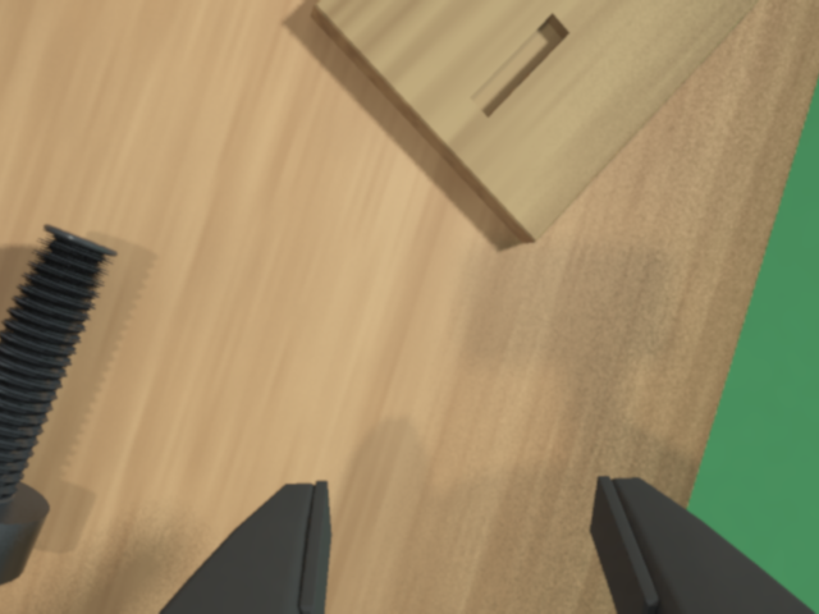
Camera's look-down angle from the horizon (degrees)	76
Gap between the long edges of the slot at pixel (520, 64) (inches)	0.3
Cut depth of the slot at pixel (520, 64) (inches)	0.2
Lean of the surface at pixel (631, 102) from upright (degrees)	90
